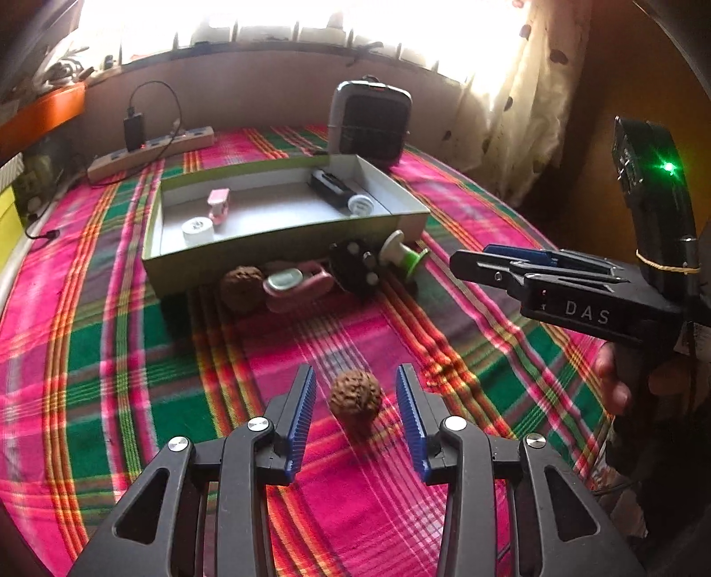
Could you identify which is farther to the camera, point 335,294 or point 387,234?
point 387,234

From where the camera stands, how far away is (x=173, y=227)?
8.41 inches

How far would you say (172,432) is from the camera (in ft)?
0.361

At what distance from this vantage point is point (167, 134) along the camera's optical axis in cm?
41.3

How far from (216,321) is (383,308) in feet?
0.383

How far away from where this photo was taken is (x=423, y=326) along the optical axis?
192 millimetres

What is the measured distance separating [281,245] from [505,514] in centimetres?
22.9

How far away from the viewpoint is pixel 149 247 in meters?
0.154

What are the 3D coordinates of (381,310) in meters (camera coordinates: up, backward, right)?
(-0.006, -0.196, 0.019)

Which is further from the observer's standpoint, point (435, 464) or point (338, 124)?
point (338, 124)

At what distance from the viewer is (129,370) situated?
4.87 inches

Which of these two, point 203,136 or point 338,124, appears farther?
point 203,136

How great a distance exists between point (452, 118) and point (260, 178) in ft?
2.494

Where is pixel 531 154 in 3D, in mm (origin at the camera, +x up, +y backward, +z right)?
(488, -670, 583)

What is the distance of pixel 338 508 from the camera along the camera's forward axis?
10.4 cm

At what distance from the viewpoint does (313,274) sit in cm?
18.8

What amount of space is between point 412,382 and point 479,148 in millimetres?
865

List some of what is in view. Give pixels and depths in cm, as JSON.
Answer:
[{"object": "black disc", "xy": [356, 266], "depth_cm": 19.3}, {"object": "shallow tray", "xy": [285, 247], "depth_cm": 18.8}, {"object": "pink clip", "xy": [219, 202], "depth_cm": 20.9}, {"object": "green-and-white spool", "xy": [402, 258], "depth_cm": 20.8}, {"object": "brown walnut", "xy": [354, 392], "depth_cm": 12.6}, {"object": "plaid-covered desk", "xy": [467, 355], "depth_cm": 18.1}]
